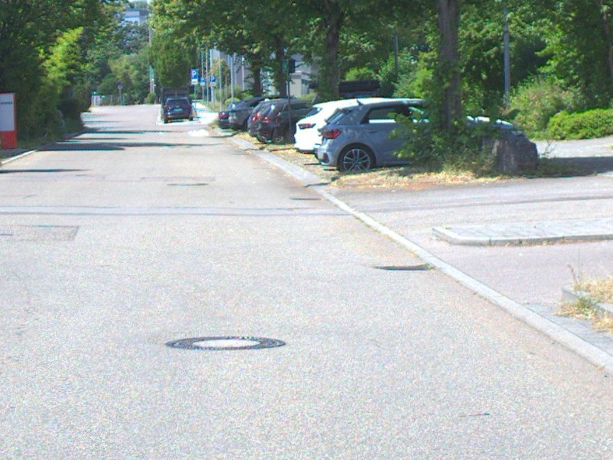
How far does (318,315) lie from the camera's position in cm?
1857

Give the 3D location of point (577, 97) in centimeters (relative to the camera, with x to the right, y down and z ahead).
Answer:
(707, -342, 6333)

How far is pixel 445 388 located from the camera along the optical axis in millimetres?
13811

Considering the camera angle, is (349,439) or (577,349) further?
(577,349)

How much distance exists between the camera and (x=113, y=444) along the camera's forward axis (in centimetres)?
1159

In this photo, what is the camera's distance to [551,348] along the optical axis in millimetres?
15712

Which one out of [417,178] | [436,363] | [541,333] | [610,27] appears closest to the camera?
[436,363]

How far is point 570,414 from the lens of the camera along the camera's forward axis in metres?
12.5

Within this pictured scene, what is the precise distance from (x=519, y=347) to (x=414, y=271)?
7513 mm

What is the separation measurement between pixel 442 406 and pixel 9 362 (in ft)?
11.4

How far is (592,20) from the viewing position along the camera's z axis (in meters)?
59.9

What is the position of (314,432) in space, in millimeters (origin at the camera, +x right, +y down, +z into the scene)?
(37, 983, 11959)

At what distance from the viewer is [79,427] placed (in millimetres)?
12242

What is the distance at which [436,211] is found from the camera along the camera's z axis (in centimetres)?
3312

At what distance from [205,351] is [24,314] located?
322 centimetres

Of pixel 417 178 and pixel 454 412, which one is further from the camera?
pixel 417 178

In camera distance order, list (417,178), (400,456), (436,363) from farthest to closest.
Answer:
(417,178) → (436,363) → (400,456)

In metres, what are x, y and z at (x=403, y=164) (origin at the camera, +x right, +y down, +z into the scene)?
(1.82, -1.24, 45.65)

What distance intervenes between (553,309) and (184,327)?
2805mm

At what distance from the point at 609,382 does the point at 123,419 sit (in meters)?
2.98

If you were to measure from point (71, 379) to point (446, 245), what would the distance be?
1217cm

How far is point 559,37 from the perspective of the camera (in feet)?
242

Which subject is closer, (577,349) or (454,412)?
(454,412)
